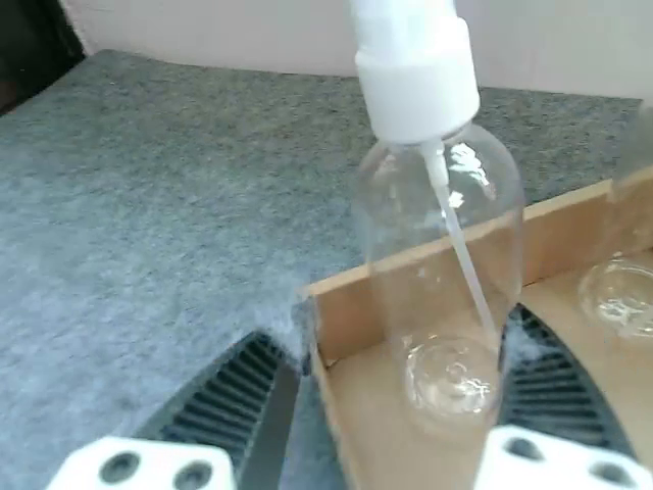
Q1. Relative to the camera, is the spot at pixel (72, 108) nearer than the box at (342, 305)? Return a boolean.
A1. false

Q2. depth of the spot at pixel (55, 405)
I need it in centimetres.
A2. 18.3 cm

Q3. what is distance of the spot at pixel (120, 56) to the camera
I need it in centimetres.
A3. 39.1 cm

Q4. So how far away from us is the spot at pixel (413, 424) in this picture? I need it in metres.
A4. 0.157 m

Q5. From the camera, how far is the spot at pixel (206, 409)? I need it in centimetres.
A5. 9.0 cm

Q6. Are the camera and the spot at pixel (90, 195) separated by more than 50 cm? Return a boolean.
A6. false

